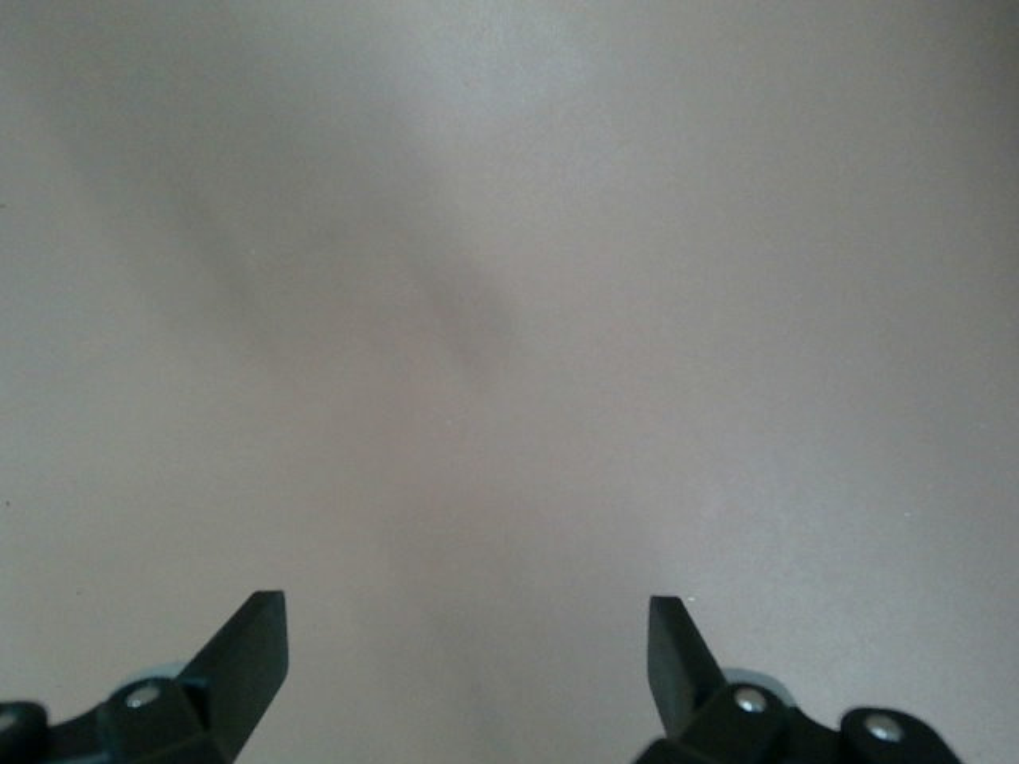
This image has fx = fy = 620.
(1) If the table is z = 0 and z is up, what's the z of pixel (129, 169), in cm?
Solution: 0.0 centimetres
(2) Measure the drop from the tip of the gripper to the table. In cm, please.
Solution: 14.3 centimetres
